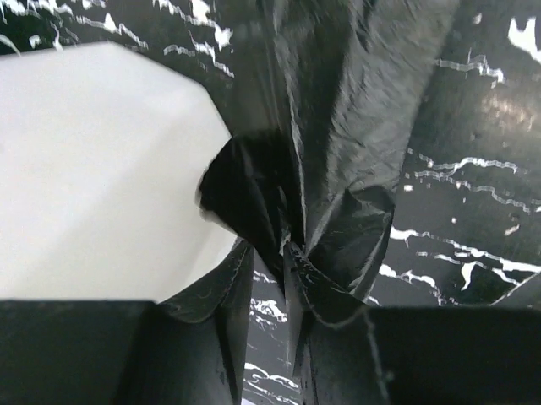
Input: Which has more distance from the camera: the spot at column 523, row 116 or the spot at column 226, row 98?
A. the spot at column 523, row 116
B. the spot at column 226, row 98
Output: B
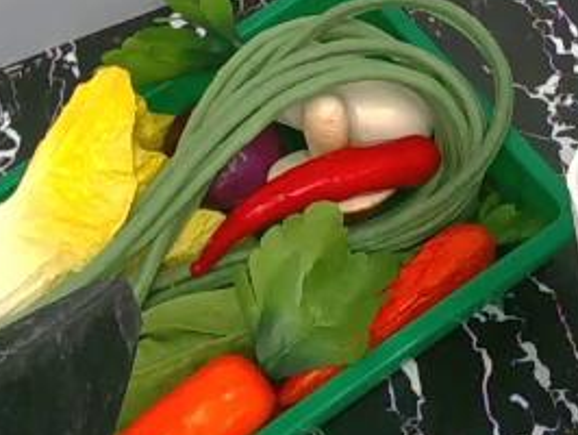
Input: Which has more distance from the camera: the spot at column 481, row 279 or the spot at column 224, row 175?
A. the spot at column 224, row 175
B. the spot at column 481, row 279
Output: A
